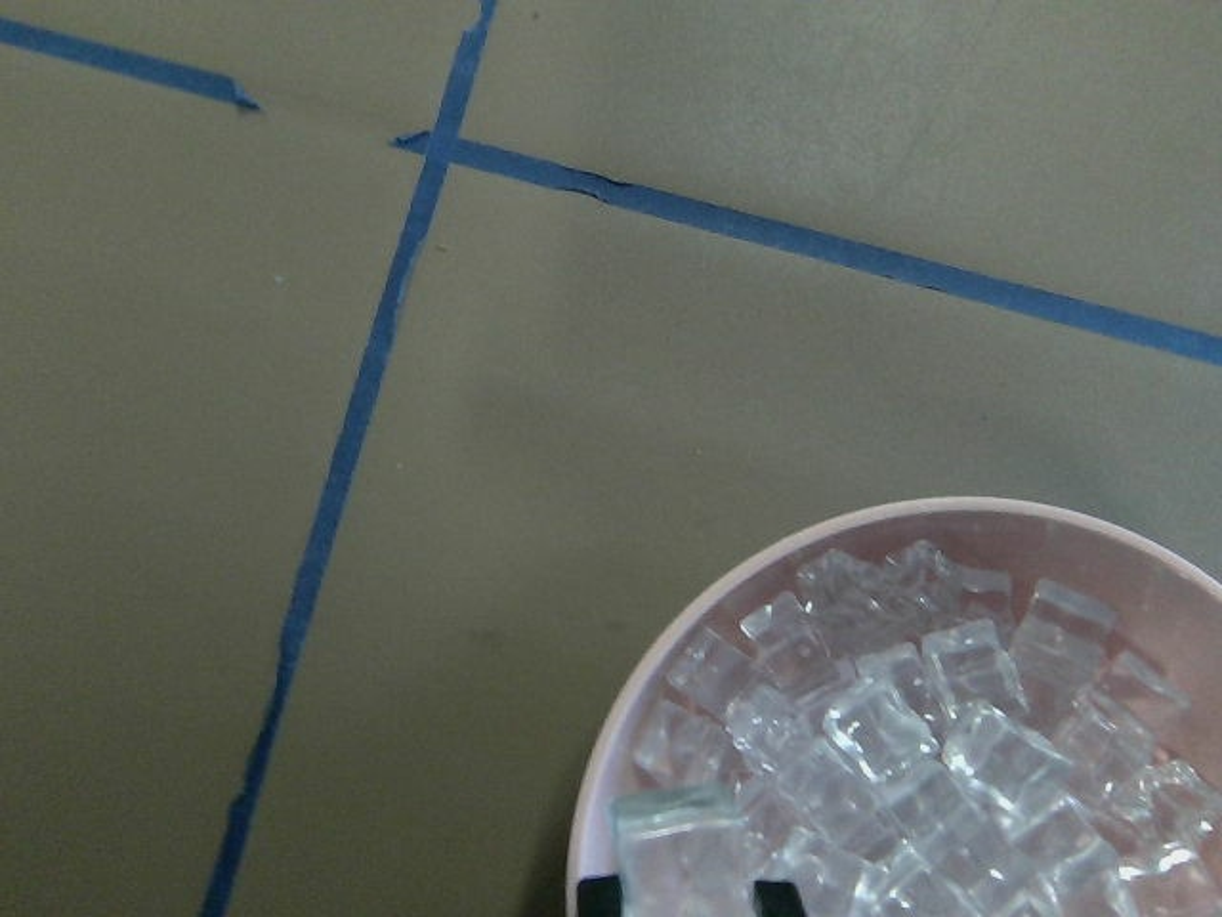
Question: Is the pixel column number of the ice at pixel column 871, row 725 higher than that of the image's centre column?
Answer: yes

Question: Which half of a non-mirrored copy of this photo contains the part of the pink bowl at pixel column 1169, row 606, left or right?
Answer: right

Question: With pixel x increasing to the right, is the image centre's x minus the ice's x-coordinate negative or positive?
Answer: negative

